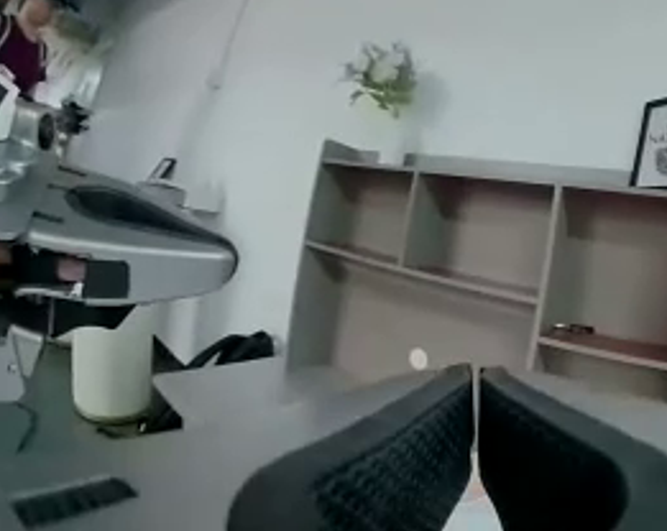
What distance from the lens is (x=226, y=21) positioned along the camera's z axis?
1.789 metres

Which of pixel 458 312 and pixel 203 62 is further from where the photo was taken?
pixel 203 62

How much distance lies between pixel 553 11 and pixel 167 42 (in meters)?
2.502

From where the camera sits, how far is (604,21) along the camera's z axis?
0.589 meters

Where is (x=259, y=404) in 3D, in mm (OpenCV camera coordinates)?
(-165, 295, 872)

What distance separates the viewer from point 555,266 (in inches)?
24.85

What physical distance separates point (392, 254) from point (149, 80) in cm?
236.1

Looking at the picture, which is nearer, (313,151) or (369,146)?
(369,146)

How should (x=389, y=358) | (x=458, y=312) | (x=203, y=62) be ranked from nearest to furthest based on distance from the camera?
(x=458, y=312)
(x=389, y=358)
(x=203, y=62)

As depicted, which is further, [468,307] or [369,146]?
[369,146]

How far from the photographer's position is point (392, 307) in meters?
0.997

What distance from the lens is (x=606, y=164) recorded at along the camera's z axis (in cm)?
61.6

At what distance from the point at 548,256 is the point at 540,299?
7.8 cm

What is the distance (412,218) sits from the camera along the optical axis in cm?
81.3

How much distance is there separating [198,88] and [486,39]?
1563 millimetres

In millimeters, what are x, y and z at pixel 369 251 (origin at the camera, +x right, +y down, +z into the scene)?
(90, -35, 1020)

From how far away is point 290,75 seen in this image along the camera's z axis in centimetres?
134.7

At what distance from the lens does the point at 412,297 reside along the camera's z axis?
953 mm

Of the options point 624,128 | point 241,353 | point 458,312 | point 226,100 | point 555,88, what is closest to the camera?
point 624,128

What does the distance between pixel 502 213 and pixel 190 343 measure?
4.734ft

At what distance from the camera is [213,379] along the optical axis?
950mm

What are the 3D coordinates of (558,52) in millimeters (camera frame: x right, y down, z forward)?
(482, -476, 672)

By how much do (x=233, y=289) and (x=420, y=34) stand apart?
1092mm
